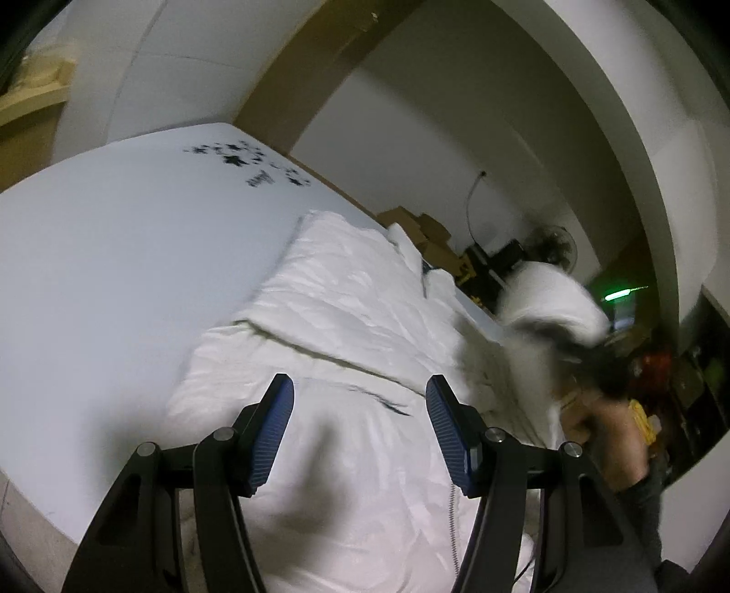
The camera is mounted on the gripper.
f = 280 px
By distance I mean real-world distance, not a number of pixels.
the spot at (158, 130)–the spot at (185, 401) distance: 23.1 inches.
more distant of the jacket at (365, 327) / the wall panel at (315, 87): The wall panel.
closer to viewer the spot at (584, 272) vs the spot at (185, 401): The spot at (185, 401).
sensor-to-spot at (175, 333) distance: 8.7 inches.
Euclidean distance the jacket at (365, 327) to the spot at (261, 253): 6.9 inches.
